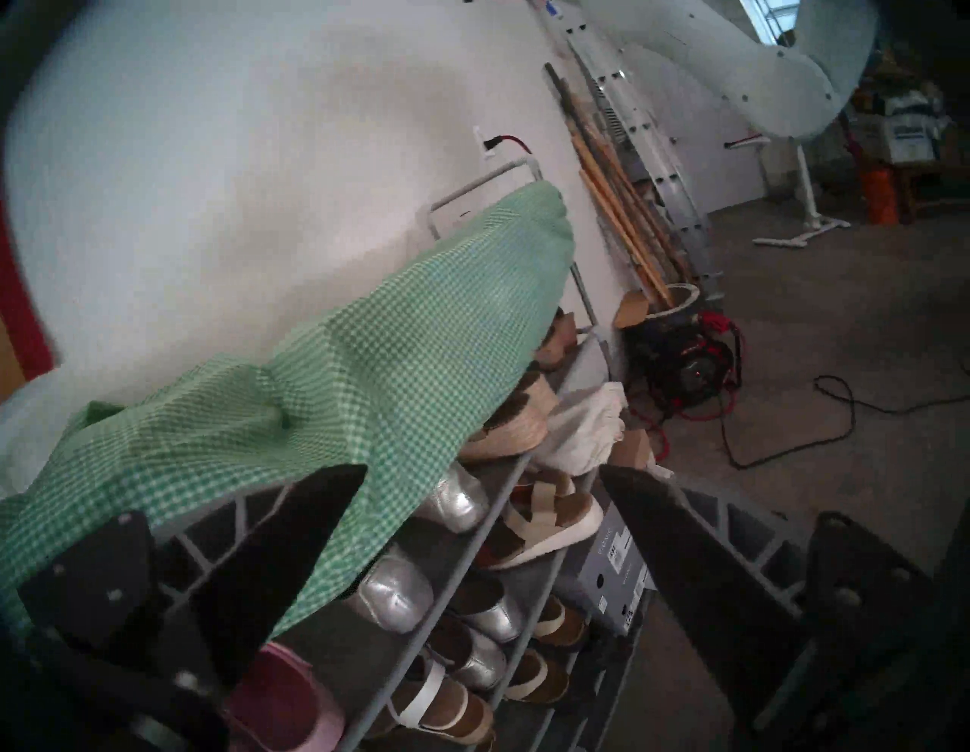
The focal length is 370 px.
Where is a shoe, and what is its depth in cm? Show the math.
Position in the image: (456, 505)
Opposite edges: (441, 524), (477, 478)
Size in pixels = √((477 − 441)² + (524 − 478)²) = 58 px
Actual size ≈ 6.5 cm
Distance from the camera = focal length × actual size ÷ size in pixels = 370 × 6.5 ÷ 58 = 41.5 cm
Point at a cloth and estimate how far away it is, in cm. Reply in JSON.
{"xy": [382, 385], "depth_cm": 27.5}
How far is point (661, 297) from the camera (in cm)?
169.4
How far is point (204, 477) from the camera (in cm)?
18.4
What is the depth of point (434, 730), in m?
0.333
